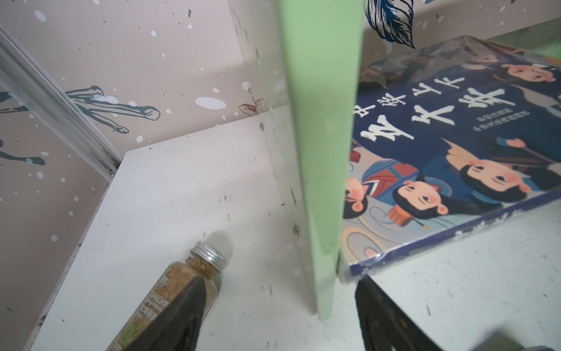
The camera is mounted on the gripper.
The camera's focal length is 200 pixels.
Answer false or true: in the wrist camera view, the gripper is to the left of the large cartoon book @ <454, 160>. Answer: True.
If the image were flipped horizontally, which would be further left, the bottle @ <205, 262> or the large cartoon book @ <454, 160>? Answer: The large cartoon book.
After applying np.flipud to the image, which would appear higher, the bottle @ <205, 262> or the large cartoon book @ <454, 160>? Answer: The bottle.
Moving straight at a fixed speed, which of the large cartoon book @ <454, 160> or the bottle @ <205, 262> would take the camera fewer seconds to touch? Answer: The large cartoon book.
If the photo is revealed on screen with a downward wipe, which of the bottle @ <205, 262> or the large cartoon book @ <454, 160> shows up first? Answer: The large cartoon book.
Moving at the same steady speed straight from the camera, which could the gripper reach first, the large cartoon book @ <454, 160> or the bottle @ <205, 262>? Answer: The large cartoon book.
